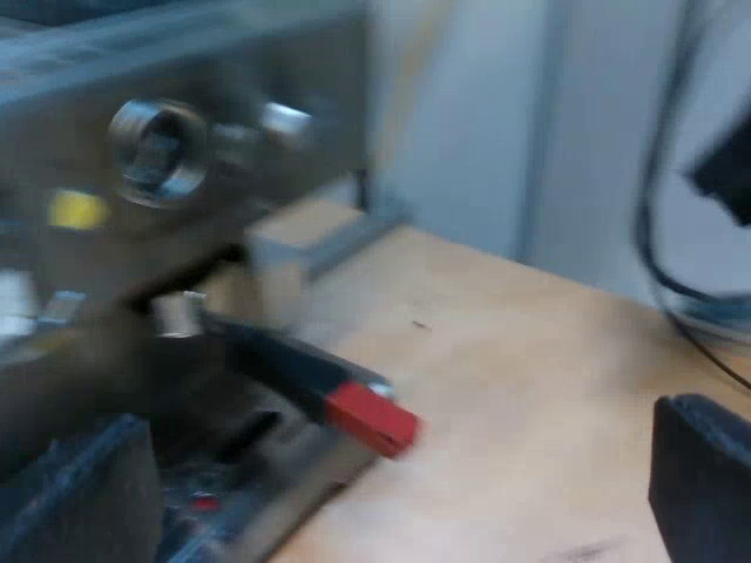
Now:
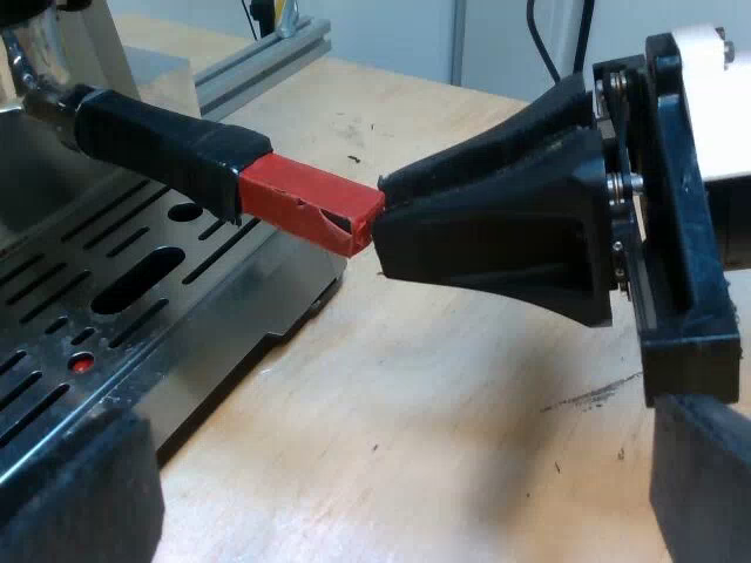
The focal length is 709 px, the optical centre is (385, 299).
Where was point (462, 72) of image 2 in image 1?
[537, 214]
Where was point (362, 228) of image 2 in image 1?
[401, 443]
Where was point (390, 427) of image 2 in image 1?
out of view
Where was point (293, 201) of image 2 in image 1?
[358, 420]
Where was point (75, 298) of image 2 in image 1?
[203, 447]
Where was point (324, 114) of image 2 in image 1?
[400, 282]
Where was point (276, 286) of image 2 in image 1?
[345, 447]
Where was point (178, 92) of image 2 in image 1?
[288, 272]
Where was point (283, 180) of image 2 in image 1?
[353, 404]
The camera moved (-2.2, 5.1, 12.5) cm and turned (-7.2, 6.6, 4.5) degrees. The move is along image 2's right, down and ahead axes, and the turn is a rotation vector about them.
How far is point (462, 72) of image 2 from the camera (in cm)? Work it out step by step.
Match in image 1: (537, 214)
Lens distortion: small
Without the rotation = (537, 214) rotated by (7.2, -6.6, -4.5) degrees = (445, 115)
Shift in y = 115 - 72 = 43 px
Pixels from centre = 115 - 299 = -184 px
Depth = (focal length * move down - pixels from centre * move ahead) / shift = (709 * 5.1 - (-184) * 12.5) / 43 = (3615.9 - (-2300)) / 43 = 5915.9 / 43 = 137.6 cm
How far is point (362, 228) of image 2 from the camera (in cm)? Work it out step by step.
Match in image 1: (401, 443)
Lens distortion: small
Without the rotation = (401, 443) rotated by (7.2, -6.6, -4.5) degrees = (327, 354)
Shift in y = 354 - 228 = 126 px
Pixels from centre = 354 - 299 = 55 px
Depth = (focal length * move down - pixels from centre * move ahead) / shift = (709 * 5.1 - 55 * 12.5) / 126 = (3615.9 - 687.5) / 126 = 2928.4 / 126 = 23.2 cm
